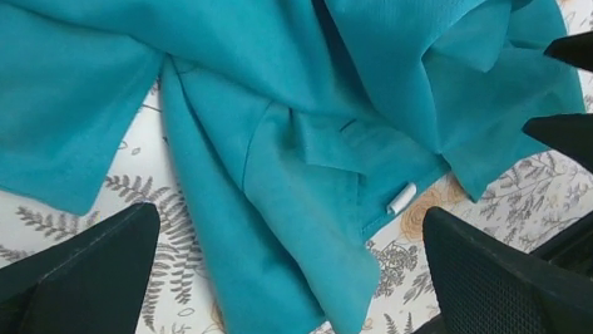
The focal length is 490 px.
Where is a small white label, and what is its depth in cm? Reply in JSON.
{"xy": [403, 197], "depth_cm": 32.6}
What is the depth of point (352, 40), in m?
0.215
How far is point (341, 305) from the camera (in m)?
0.266
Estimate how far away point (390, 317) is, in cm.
38.1
